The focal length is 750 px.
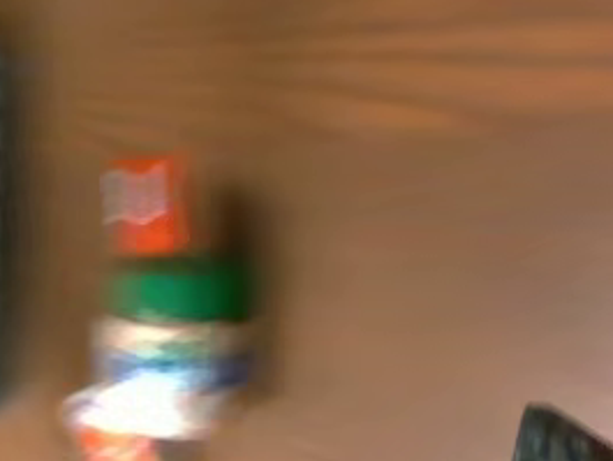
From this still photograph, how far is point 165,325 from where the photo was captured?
36.2 centimetres

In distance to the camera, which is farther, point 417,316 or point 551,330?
point 417,316

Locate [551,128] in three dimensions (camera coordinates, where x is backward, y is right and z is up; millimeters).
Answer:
(-269, 83, 35)

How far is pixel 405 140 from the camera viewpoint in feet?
1.032

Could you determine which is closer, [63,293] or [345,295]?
[345,295]

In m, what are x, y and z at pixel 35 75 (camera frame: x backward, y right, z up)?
(-0.577, -0.218, 0.125)

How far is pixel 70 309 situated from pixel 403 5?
1.187ft

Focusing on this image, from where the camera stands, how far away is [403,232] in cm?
31.9

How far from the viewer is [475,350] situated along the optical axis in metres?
0.299

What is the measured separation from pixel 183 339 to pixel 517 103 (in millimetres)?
187

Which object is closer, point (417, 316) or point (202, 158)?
point (417, 316)

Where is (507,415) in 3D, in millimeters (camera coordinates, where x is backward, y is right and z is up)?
(-291, 73, -68)

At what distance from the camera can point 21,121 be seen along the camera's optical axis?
0.602 meters

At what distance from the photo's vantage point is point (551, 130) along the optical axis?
26.9 centimetres

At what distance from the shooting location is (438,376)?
0.312 metres

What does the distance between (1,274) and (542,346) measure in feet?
1.616

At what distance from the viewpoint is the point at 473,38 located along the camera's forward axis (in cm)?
28.9

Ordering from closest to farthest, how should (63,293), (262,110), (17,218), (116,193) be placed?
(262,110) < (116,193) < (63,293) < (17,218)

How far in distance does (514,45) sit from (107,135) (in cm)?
30.3

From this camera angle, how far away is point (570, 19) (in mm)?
261

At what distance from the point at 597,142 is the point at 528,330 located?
0.230 ft

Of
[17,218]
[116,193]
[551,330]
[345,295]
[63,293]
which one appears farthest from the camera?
[17,218]

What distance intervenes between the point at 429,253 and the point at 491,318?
0.118 ft
